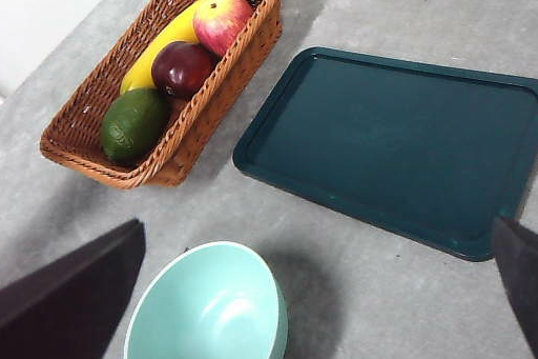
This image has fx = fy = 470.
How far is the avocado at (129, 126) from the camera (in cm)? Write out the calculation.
Physical size ≈ 8.0 cm
Edge pixels: (103, 147), (164, 100)
Size in the image = √((164 − 103)² + (147 − 100)²) = 77 px
Distance = focal length × physical size / size in the image = 470 × 8.0 / 77 = 48.8 cm
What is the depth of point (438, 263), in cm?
34.4
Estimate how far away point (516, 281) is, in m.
0.11
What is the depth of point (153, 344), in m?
0.35
